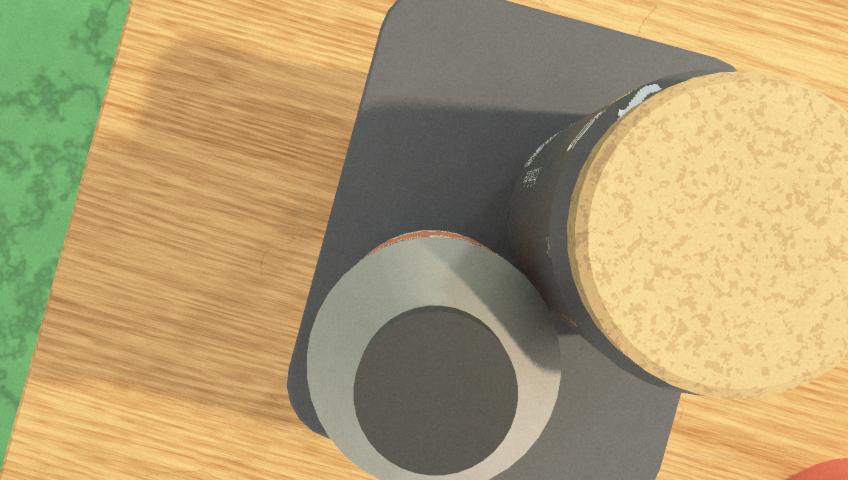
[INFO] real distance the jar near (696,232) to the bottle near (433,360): 5.2 centimetres
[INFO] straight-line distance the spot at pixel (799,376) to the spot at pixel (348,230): 16.1 centimetres
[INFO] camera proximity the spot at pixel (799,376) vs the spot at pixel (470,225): the spot at pixel (799,376)
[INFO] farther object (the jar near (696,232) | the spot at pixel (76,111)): the spot at pixel (76,111)
